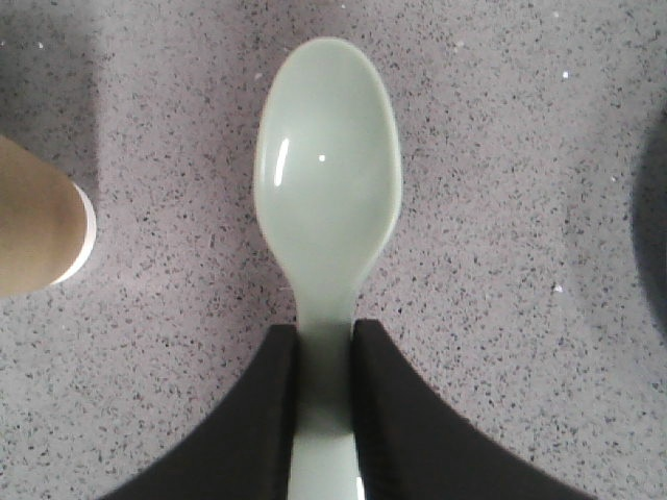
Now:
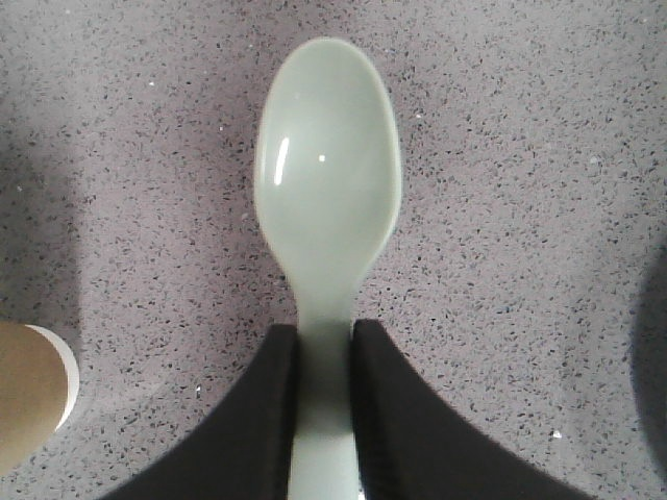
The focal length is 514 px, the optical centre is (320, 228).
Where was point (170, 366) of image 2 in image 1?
[185, 213]
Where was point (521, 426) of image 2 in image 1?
[523, 276]
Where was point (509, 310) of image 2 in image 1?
[513, 168]
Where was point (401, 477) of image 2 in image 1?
on the gripper
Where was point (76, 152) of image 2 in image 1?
[96, 11]
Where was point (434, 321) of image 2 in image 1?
[440, 177]
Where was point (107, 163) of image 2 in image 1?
[126, 21]
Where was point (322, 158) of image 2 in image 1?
moved
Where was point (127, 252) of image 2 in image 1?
[144, 106]
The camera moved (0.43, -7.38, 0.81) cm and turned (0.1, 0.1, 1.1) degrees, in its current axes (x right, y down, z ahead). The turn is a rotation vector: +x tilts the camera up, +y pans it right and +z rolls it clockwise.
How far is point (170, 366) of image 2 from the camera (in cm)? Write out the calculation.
Match in image 1: (185, 213)
Lens distortion: small
Corrected for the turn = (185, 213) rotated by (-0.1, -0.1, -1.1) degrees = (184, 216)
Disparity in y = 216 - 366 = -150 px
Pixels from centre = 216 - 228 = -12 px
Depth = (focal length * move down - pixels from centre * move ahead) / disparity = (514 * (-7.38) - (-12) * 0.81) / (-150) = (-3793.32 - (-9.72)) / (-150) = -3783.6 / (-150) = 25.2 cm
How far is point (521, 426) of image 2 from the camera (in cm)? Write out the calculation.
Match in image 1: (523, 276)
Lens distortion: small
Corrected for the turn = (523, 276) rotated by (-0.1, -0.1, -1.1) degrees = (523, 273)
Disparity in y = 273 - 426 = -153 px
Pixels from centre = 273 - 228 = 45 px
Depth = (focal length * move down - pixels from centre * move ahead) / disparity = (514 * (-7.38) - 45 * 0.81) / (-153) = (-3793.32 - 36.45) / (-153) = -3829.77 / (-153) = 25.0 cm
